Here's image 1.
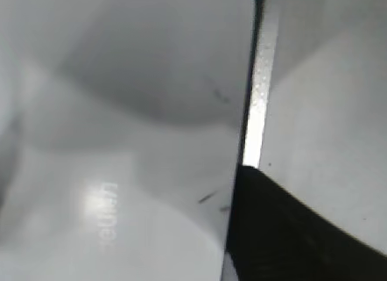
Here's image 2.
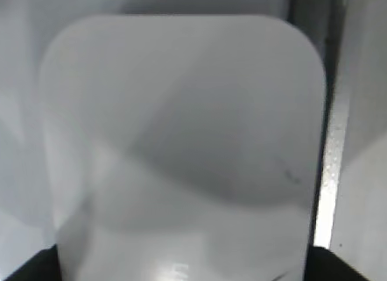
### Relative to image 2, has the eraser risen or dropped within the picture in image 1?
Risen.

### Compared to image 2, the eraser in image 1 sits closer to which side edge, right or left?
Left.

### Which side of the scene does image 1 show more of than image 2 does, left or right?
Right.

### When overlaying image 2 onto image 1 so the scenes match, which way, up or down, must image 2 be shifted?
Up.

